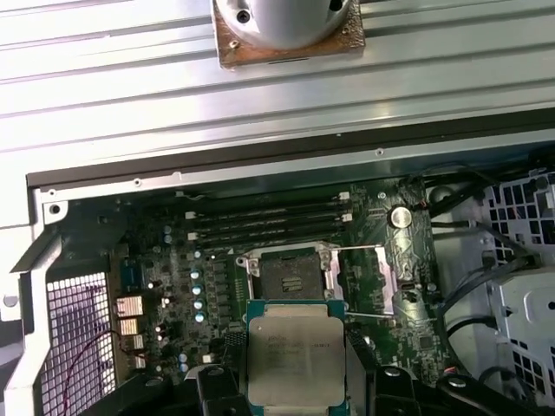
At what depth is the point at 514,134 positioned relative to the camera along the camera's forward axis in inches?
7.51

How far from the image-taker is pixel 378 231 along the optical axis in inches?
13.29

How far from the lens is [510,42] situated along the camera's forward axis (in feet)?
1.205

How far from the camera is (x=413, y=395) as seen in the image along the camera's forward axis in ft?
0.316

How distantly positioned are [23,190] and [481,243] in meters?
0.388

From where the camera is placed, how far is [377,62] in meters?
0.370

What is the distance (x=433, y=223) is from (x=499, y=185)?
6.9 cm

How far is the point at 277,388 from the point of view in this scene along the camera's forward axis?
5.90 inches

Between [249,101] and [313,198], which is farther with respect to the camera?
[249,101]

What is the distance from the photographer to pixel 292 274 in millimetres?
334

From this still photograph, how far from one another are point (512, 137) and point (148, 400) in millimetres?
216

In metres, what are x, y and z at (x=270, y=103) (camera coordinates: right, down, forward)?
(-0.005, -0.116, 0.370)

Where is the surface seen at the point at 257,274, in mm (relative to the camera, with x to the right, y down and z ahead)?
(-18, 61, 334)

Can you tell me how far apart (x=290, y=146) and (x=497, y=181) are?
0.241m

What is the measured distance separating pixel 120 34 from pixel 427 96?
1.128 feet

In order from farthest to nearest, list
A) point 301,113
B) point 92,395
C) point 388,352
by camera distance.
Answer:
point 301,113
point 388,352
point 92,395

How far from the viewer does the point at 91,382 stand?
0.264 metres

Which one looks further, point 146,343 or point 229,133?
point 229,133

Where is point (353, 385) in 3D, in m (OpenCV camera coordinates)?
(0.030, 0.067, 0.132)

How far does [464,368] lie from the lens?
31.7cm

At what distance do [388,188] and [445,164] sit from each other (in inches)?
2.24

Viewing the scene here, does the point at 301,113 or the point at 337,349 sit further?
the point at 301,113

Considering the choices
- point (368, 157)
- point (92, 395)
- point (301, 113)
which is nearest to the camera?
point (368, 157)
